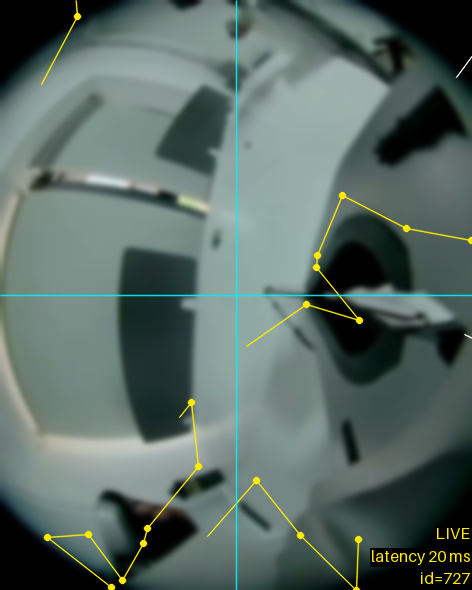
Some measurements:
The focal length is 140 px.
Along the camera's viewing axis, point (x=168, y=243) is 22.8in out.
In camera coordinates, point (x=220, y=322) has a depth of 13.5in.
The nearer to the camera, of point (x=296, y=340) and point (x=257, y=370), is point (x=296, y=340).
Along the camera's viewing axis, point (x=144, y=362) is 15.2in out.
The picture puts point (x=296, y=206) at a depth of 7.3in.
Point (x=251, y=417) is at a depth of 9.1in.
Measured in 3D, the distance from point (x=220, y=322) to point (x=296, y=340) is 8.0in.
